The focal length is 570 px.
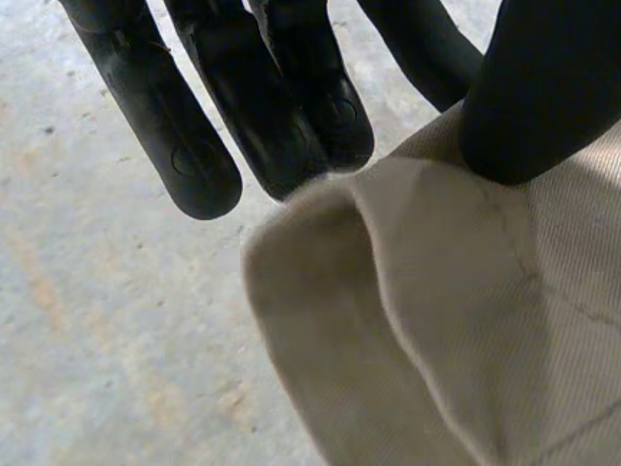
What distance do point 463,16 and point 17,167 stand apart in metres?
0.50

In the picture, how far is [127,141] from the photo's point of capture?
596 mm

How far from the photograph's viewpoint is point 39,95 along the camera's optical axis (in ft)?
2.01

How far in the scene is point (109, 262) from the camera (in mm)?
566

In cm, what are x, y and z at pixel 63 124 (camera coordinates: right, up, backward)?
(-25.6, 11.4, -60.4)

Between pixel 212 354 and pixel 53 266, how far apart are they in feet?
0.58

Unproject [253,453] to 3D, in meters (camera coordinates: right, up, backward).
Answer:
(-0.050, -0.197, -0.519)

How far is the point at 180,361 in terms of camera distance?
1.775ft

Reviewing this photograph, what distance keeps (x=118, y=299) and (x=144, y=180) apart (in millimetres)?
121

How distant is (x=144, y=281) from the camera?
0.56 metres

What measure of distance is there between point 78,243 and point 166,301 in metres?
0.11

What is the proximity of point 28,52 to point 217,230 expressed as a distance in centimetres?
29.5

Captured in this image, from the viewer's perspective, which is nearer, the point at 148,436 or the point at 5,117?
the point at 148,436

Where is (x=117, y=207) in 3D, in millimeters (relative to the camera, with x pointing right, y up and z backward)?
(-192, 26, -579)

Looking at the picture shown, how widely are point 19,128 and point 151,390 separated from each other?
1.002 ft

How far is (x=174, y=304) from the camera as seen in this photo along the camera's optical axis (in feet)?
1.82

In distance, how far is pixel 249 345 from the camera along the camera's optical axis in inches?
21.32

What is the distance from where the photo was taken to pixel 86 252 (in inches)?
22.43

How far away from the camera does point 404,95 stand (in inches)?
23.53
